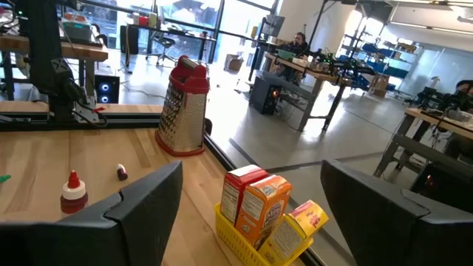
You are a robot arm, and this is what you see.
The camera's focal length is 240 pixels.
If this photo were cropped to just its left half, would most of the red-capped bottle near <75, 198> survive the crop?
yes

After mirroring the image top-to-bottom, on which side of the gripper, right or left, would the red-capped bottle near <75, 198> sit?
left

